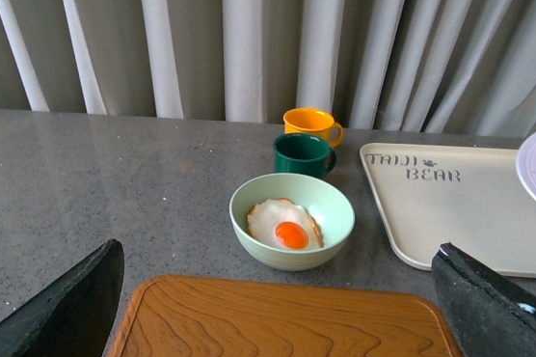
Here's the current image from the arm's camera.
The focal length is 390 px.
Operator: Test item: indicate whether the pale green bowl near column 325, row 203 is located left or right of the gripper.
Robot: right
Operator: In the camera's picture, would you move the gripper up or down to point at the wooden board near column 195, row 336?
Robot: down
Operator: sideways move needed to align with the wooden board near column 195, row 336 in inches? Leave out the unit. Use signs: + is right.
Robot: -1.8
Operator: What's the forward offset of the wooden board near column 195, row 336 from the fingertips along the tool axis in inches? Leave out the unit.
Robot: 5.3
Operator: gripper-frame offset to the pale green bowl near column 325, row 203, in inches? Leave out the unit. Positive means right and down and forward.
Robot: 3.5, 7.2, 11.3
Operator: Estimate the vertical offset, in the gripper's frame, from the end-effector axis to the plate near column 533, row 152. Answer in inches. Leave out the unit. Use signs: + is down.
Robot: 4.1
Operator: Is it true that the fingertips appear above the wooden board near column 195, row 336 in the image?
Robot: yes
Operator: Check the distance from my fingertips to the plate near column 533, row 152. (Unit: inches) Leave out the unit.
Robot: 15.9
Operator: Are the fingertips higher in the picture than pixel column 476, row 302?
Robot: yes
